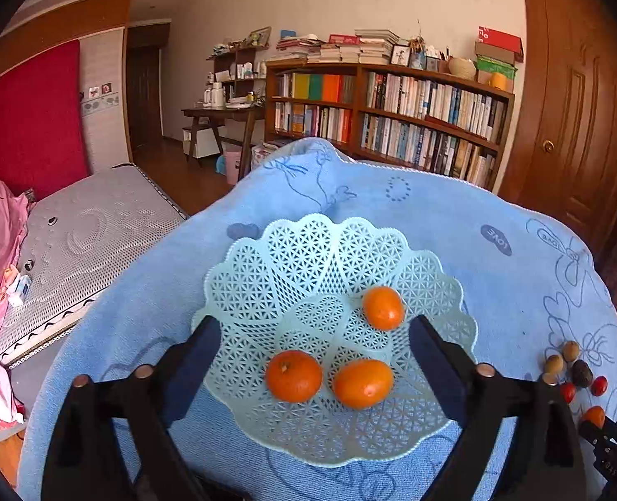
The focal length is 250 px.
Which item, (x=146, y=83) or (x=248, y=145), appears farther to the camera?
(x=146, y=83)

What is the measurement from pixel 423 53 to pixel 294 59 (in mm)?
839

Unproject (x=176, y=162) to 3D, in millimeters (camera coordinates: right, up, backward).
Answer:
(-1703, 1130, -2825)

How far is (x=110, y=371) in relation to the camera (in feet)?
0.378

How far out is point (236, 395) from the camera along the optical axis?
13.4 centimetres

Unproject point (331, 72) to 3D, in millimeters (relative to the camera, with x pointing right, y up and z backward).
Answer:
(141, 1142, -1334)

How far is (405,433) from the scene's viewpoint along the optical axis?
0.394 feet

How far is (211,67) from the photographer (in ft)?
7.872

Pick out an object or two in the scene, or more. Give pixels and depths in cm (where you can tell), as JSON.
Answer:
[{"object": "wooden bookshelf", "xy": [390, 111], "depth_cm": 118.1}, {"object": "pale green plastic basket", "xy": [282, 260], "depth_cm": 24.3}, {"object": "grey mattress", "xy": [92, 235]}]

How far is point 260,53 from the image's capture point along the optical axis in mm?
1810

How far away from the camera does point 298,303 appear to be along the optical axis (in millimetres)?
240

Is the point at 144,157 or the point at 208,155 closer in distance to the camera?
the point at 208,155

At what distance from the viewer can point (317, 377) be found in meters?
0.160

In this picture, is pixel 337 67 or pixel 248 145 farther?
pixel 248 145

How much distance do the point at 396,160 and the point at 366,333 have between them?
126.5 centimetres

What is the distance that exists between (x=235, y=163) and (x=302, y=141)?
2011 millimetres

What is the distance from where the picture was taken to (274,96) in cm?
165.6

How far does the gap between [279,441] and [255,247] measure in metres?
0.161
